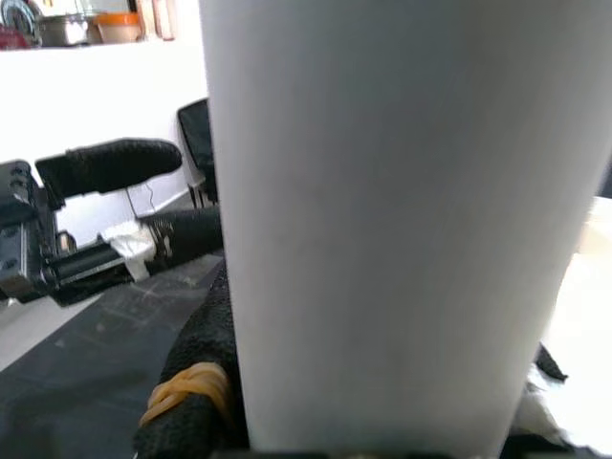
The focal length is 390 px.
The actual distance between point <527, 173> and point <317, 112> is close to 0.026 m.
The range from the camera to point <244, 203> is 0.054 m.
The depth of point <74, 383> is 0.264 m.
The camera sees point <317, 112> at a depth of 0.045 m.
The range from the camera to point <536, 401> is 0.066 m.
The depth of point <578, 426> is 0.065 m.
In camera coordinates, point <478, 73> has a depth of 0.042 m.
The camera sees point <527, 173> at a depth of 0.045 m.
